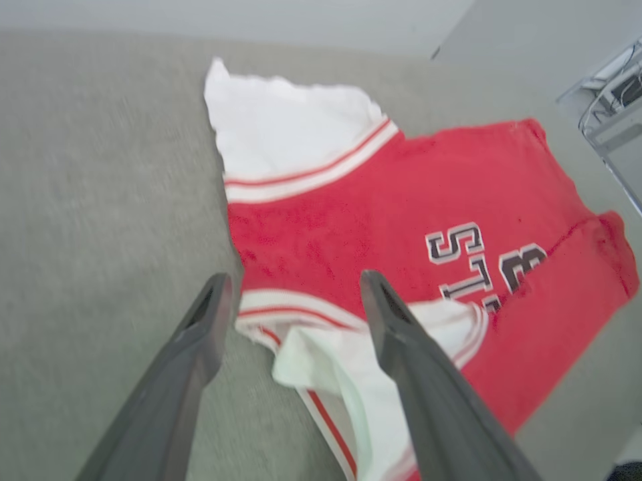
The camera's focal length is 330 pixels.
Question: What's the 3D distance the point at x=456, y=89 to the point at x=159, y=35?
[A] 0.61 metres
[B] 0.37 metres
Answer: [B] 0.37 metres

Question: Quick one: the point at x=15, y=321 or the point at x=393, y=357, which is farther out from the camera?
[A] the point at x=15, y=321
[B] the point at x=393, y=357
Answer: [A] the point at x=15, y=321

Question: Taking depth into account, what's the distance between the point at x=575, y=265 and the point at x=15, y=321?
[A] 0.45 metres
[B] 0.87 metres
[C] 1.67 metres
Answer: [A] 0.45 metres

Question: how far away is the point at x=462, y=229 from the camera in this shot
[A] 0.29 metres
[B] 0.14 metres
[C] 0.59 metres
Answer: [A] 0.29 metres

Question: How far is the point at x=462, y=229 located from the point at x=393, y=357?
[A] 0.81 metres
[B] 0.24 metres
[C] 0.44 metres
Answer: [B] 0.24 metres

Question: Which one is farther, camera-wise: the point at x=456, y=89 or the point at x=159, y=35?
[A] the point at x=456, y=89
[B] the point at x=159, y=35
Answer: [A] the point at x=456, y=89

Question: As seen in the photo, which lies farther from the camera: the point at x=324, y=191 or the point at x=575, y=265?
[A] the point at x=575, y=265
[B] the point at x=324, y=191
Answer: [A] the point at x=575, y=265

